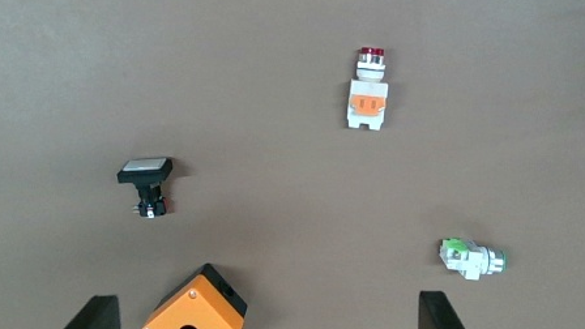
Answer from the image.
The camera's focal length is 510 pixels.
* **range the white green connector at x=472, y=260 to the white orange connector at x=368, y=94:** 20.1 cm
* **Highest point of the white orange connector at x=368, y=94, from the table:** 2.2 cm
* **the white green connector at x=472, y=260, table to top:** 3.6 cm
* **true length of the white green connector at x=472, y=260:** 6.8 cm
